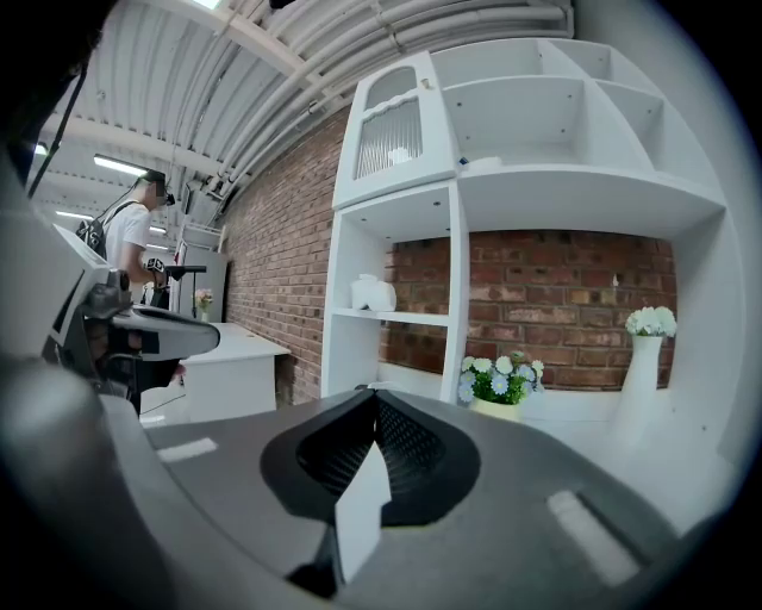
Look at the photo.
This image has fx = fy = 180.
The pack is roughly 8.3 cm across.
